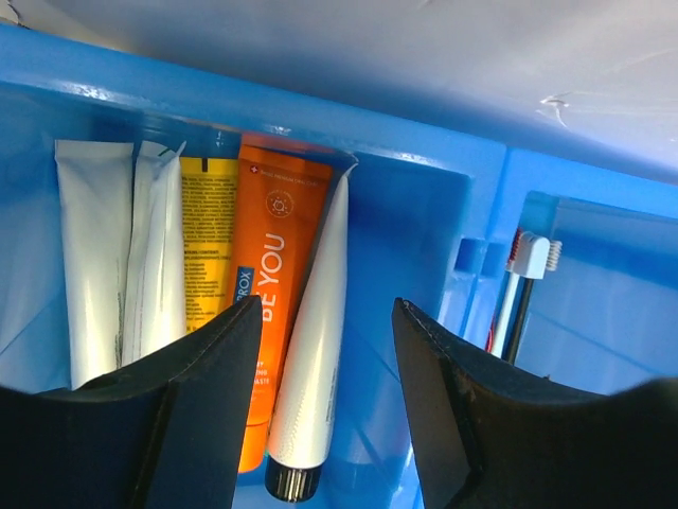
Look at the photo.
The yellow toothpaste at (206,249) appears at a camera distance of 20 cm.
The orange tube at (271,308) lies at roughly 19 cm from the camera.
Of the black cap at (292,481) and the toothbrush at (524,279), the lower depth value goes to the black cap.
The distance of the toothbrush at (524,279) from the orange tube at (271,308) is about 18 cm.
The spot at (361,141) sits 11 cm from the camera.
